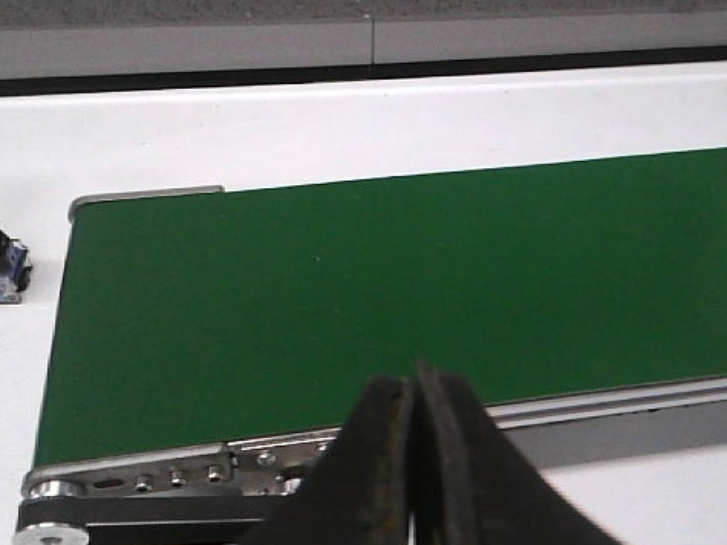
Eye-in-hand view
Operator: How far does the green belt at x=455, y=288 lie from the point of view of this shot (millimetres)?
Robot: That's 370 millimetres.
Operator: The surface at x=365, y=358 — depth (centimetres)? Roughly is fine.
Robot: 34 centimetres, roughly.
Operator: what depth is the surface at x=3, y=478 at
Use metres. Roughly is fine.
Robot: The camera is 0.38 metres from the surface at x=3, y=478.
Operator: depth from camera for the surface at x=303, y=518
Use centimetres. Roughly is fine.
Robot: 8 centimetres, roughly.
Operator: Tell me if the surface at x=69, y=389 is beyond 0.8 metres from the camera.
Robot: No
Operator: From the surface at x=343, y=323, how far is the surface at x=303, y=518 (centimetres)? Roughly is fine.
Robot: I get 28 centimetres.
